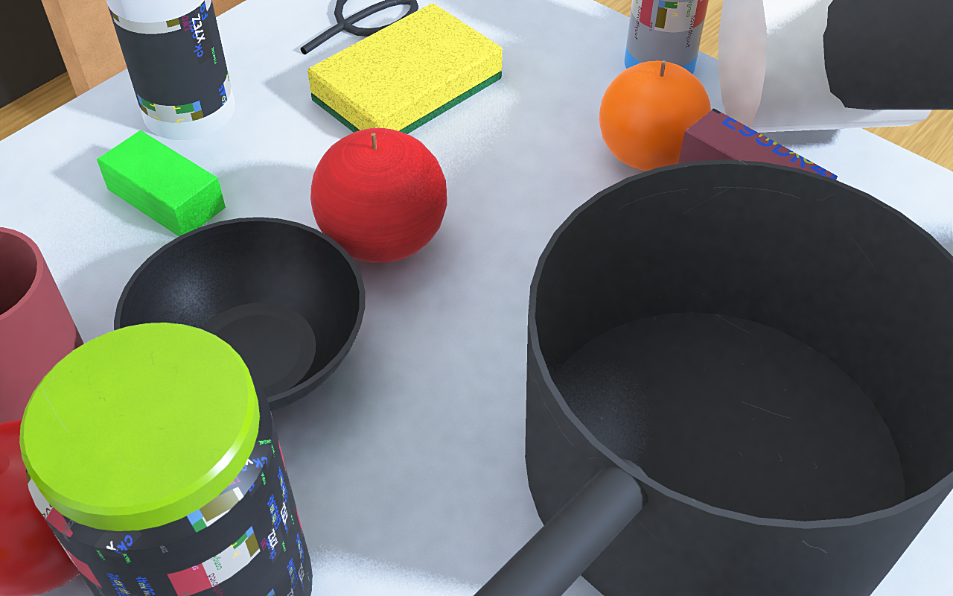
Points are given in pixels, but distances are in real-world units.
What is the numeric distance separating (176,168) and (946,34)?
0.436 metres

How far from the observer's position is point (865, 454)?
0.534 m

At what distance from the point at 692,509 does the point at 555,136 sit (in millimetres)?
359

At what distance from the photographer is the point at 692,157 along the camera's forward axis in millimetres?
601

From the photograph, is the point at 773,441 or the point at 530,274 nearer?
the point at 773,441

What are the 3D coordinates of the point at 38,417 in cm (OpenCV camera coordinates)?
(-15.5, 4.2, 37.0)

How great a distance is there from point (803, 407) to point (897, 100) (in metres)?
0.177

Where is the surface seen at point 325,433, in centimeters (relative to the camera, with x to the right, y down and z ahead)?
(-7.9, 7.1, 54.6)

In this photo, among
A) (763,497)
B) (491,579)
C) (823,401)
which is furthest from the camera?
(823,401)

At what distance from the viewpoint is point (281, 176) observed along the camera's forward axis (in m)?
0.672

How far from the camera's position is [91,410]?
1.219 feet

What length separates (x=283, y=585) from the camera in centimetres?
43.7

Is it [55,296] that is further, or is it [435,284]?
[435,284]

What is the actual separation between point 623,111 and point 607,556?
0.949 ft

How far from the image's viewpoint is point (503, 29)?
0.774 m

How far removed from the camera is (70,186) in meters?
0.665

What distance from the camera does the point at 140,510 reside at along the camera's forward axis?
34.8 centimetres
